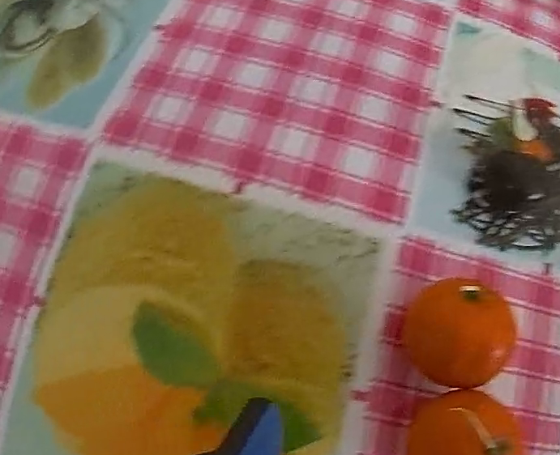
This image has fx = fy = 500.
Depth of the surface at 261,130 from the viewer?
About 187 mm
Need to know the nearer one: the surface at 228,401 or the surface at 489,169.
The surface at 228,401
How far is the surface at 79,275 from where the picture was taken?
About 164 mm
